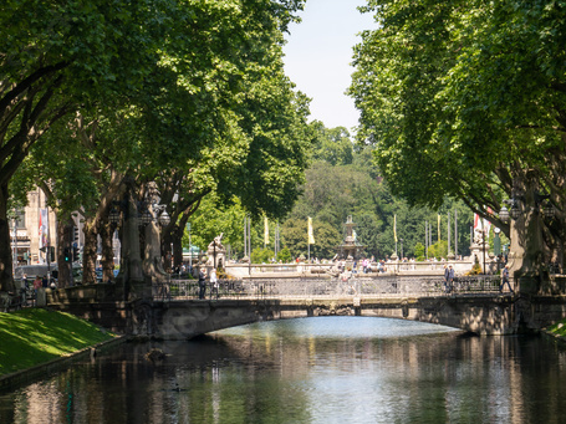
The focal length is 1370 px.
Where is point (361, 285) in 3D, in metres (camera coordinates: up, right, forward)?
(-3.71, 3.96, 68.99)

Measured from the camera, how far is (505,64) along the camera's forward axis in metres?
34.0

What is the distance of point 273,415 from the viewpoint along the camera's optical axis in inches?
1311

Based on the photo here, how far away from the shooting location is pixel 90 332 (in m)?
61.9

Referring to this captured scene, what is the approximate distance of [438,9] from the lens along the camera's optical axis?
47.5 m

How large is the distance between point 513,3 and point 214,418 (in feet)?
39.5

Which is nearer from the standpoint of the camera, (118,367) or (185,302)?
(118,367)

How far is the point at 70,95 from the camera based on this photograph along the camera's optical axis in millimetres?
50545

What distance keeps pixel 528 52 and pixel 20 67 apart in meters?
14.1

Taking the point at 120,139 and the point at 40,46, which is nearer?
the point at 40,46

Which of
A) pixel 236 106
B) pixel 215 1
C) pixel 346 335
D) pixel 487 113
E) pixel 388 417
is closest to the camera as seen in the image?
pixel 388 417

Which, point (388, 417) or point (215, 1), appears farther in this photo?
point (215, 1)

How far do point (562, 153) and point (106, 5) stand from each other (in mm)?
32721

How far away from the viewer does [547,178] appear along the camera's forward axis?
7194 cm

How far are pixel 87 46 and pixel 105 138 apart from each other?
28067 millimetres

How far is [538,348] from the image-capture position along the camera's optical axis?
5799cm

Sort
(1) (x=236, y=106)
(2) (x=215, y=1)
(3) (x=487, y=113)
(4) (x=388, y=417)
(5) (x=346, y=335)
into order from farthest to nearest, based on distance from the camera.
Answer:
(5) (x=346, y=335) > (1) (x=236, y=106) > (2) (x=215, y=1) > (3) (x=487, y=113) > (4) (x=388, y=417)

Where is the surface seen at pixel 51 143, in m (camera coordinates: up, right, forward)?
(2.96, -10.05, 60.24)

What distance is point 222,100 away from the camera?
167ft

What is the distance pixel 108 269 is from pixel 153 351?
65.3 feet

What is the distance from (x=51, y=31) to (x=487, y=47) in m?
11.1

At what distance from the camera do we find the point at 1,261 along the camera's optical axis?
6012cm

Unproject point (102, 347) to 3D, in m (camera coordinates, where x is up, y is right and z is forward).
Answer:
(-5.91, -7.85, 59.69)
